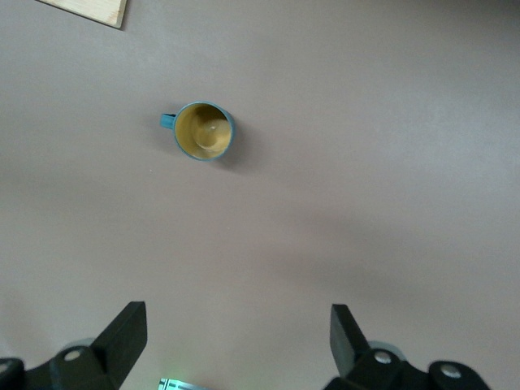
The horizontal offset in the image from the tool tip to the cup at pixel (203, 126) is 8.4 cm to the left.
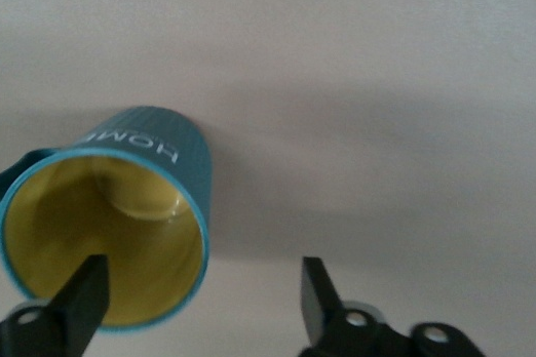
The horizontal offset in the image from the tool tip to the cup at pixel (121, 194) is 6.0 cm to the left.
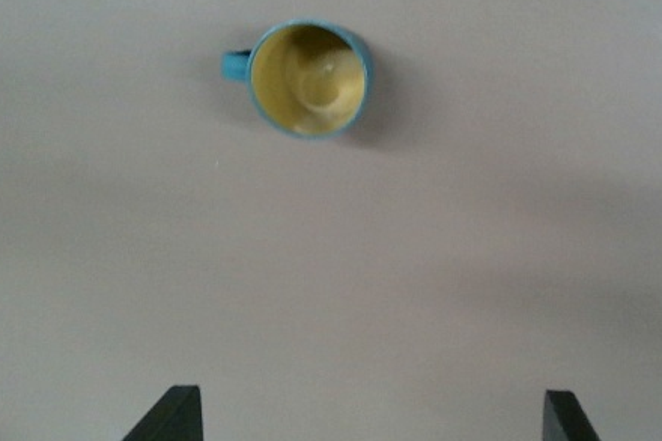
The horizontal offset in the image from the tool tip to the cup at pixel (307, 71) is 7.7 cm to the left.
